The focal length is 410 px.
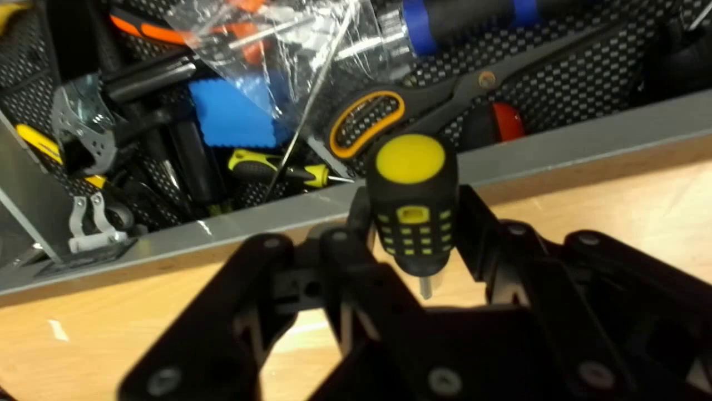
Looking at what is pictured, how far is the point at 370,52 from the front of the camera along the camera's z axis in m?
0.312

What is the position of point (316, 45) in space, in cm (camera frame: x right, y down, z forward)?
(-3.1, -11.9, 31.0)

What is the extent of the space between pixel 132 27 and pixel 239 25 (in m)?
0.089

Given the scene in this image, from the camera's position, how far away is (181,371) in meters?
0.077

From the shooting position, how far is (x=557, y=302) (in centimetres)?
8.8

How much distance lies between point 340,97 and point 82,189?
0.282 m

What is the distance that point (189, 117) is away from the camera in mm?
337

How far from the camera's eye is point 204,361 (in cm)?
8.0

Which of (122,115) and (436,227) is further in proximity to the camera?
(122,115)

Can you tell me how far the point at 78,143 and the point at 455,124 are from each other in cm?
31.7

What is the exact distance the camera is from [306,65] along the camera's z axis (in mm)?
317

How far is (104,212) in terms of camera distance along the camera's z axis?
1.228 feet

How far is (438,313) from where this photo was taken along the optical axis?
0.303 ft

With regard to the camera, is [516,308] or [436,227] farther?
[436,227]

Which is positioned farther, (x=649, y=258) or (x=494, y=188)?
(x=494, y=188)

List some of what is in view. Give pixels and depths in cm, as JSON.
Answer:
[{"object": "screwdriver", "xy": [411, 192], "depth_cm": 12.8}, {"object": "clamp", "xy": [86, 134], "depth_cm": 33.7}, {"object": "bag", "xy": [300, 49], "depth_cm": 31.2}, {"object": "scissors", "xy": [472, 86], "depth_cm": 31.6}]

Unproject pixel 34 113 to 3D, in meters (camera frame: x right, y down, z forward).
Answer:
(-0.297, -0.082, 0.376)

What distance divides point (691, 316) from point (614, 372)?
0.124ft
